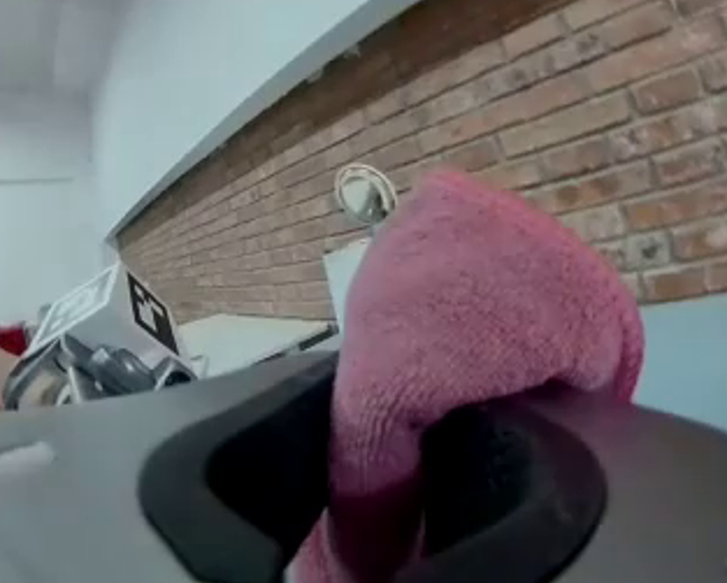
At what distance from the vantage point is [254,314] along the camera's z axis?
4.539 feet

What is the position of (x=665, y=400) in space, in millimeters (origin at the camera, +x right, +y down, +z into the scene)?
(295, 131, 295)

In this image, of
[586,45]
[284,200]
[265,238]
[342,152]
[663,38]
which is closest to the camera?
[663,38]

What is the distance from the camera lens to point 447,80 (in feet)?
1.93

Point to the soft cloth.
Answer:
(470,317)

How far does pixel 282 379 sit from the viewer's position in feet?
0.31

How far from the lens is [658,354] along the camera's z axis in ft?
1.21

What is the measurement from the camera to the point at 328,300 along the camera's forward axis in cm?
102.7

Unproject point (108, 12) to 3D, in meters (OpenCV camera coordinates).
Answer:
(-2.184, -2.076, 1.894)

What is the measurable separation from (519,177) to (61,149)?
4.38 m

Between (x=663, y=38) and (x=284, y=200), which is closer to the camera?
(x=663, y=38)

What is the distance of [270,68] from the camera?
2.455 feet

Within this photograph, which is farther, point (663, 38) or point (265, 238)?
point (265, 238)

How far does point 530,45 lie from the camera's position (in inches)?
18.19

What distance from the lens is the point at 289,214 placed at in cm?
105.9

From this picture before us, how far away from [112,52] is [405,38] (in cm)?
287.0

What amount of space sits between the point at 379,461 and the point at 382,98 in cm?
77.5

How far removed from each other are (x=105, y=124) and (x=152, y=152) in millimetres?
1581
